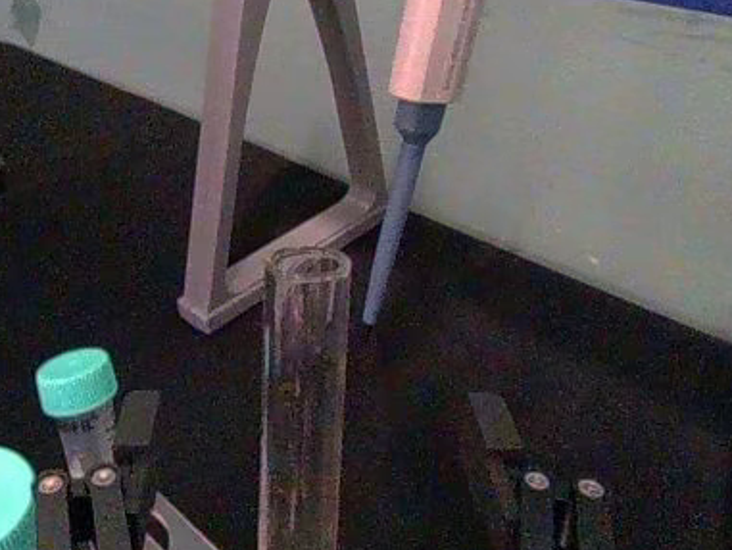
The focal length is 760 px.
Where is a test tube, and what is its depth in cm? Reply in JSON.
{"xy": [308, 279], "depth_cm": 13.3}
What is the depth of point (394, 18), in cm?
46.4
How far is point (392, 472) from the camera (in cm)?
33.1
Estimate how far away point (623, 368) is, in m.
0.374
